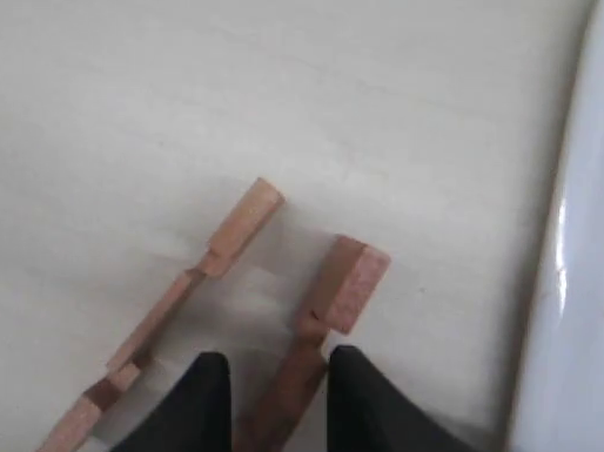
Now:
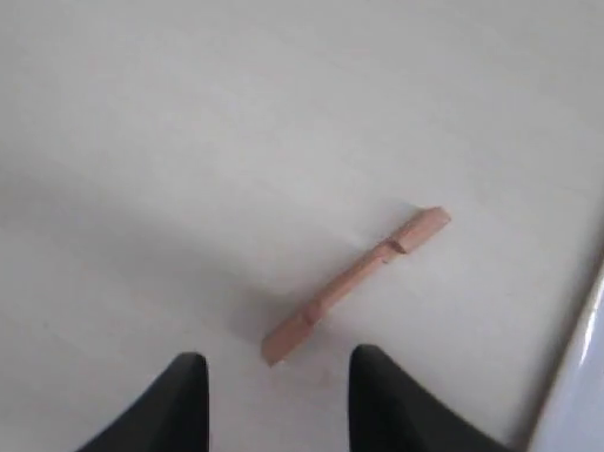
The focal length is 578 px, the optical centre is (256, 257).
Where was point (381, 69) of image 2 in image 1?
out of view
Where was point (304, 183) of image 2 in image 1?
[101, 173]
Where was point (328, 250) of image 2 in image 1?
[154, 265]
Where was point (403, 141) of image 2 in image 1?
[234, 84]
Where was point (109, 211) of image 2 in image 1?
out of view
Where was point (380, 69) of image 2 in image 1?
out of view
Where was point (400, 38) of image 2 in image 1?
out of view
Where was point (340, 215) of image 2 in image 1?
[162, 210]
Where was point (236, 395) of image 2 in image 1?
out of view
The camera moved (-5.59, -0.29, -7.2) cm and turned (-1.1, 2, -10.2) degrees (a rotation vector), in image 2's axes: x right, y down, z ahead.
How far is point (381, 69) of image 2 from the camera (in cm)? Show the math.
Match in image 1: out of view, so can't triangulate
Estimated depth ≈ 21.1 cm
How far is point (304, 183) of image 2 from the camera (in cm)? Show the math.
Match in image 1: (101, 173)
Lens distortion: small
Without the rotation = (101, 173) rotated by (1.1, -2, 10.2) degrees = (97, 133)
Shift in x = 97 − 304 = -207 px
Pixels from centre = 97 − 256 = -159 px
Depth = (focal length × move right − pixels from centre × move ahead) / shift = (578 × (-5.59) − (-159) × (-7.2)) / (-207) = (-3231.02 − 1144.8) / (-207) = -4375.82 / (-207) = 21.1 cm
